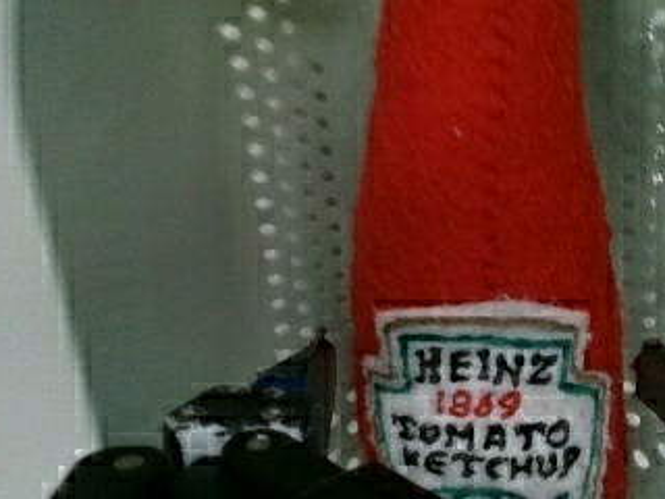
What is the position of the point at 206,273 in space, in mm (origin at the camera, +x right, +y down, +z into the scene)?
(-36, 7, 186)

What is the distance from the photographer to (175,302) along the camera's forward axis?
0.612 ft

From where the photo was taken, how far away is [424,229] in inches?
5.86

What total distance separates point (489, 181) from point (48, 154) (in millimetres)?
122

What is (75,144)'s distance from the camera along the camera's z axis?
183 millimetres

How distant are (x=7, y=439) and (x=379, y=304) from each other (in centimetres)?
11.4

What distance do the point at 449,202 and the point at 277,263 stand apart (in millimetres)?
59

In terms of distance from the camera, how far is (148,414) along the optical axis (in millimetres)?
188

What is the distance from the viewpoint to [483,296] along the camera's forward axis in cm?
14.7

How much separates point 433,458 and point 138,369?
0.09m

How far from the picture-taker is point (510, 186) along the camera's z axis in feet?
0.48

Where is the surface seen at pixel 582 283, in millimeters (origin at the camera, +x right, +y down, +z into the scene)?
(58, 8, 148)

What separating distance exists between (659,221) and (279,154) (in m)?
0.11

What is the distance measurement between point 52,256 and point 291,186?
7.0cm

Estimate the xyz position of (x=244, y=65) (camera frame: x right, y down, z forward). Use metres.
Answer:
(-0.024, -0.051, 0.179)

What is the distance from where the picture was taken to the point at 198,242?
0.18 meters

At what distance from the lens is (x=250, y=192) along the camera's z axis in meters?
0.18

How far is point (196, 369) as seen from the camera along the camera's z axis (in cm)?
18.8
